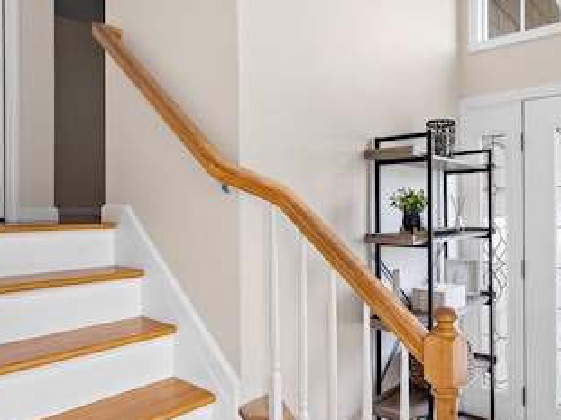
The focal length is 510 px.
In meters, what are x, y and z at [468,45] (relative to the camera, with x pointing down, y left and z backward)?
(-1.04, -1.20, -3.04)

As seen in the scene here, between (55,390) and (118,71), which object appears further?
(118,71)

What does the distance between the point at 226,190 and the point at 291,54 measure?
601mm

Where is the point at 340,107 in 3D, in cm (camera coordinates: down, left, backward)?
(-45, -27, -220)

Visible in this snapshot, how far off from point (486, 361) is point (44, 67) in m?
3.22

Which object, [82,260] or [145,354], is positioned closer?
[145,354]

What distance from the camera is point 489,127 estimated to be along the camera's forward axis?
2.93m

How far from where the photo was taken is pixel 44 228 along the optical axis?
207cm

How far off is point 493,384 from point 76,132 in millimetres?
4322

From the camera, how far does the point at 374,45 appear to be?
242 cm

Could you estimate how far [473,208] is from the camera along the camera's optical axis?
2994mm

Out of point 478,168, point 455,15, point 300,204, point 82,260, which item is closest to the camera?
point 300,204

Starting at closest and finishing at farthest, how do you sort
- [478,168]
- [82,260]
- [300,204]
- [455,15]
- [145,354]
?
[300,204]
[145,354]
[82,260]
[478,168]
[455,15]

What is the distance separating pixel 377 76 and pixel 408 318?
1518 millimetres

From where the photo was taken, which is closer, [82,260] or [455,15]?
[82,260]

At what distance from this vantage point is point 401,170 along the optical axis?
2.58m

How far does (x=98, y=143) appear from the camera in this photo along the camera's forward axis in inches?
211

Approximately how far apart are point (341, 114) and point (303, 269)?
35.9 inches

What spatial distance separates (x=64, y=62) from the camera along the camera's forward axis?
525 cm

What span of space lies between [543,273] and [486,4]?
1744mm

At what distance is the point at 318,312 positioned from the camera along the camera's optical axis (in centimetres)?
205

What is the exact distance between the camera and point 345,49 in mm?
2237

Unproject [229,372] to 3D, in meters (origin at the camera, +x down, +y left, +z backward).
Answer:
(0.53, 0.15, -1.73)
